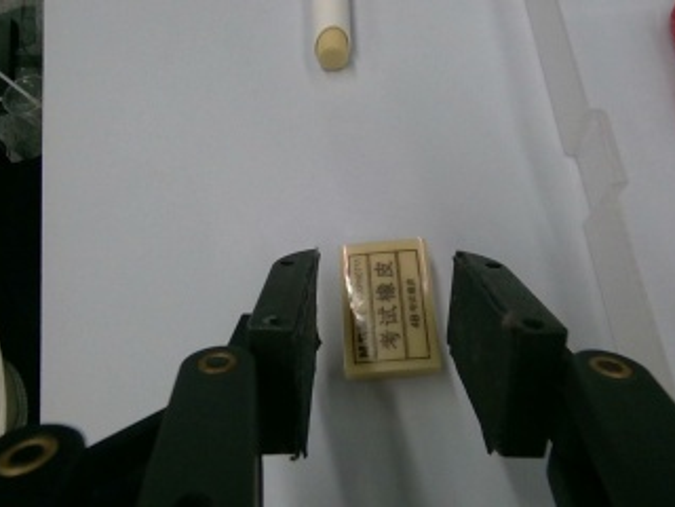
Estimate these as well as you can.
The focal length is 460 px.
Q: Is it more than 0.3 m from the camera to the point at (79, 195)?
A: no
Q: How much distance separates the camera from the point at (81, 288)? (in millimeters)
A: roughly 136 mm
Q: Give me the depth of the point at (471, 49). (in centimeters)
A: roughly 15.4 cm
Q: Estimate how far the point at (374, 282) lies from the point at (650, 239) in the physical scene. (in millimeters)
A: roughly 77 mm
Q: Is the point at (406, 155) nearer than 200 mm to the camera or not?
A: yes
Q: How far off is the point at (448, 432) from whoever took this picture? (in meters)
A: roughly 0.110 m
